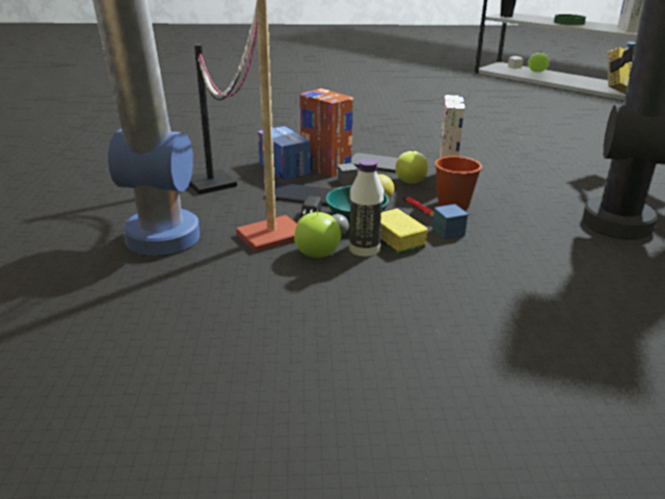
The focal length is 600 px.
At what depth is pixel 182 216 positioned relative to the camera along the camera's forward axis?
1073mm

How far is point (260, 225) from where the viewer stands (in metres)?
1.092

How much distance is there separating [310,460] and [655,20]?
2.919 ft

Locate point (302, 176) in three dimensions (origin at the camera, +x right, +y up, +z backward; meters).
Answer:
(-0.066, 0.163, -1.338)

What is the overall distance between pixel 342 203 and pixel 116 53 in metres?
0.492

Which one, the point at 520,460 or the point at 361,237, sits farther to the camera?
the point at 361,237

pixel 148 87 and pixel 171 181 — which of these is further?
pixel 171 181

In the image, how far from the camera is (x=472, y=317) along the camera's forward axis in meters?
0.874

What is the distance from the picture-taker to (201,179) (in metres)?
1.277

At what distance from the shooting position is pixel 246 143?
152.1 cm

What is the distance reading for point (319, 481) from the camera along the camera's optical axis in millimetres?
617

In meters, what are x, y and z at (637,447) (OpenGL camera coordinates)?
(0.335, -0.217, -0.662)

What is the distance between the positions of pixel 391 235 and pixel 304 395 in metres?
0.391

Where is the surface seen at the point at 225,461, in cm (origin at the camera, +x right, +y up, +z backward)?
(-11.3, -22.4, -64.0)

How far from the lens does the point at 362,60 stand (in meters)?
2.407

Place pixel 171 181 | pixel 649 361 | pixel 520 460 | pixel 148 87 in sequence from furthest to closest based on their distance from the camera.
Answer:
pixel 171 181 → pixel 148 87 → pixel 649 361 → pixel 520 460

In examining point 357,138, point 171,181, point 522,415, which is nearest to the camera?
point 522,415

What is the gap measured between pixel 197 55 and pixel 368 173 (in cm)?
44.1

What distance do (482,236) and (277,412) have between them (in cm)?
55.9

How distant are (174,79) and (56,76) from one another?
419mm

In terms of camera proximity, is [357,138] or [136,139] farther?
[357,138]

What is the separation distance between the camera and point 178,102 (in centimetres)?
184.8

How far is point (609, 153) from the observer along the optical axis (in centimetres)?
104.9
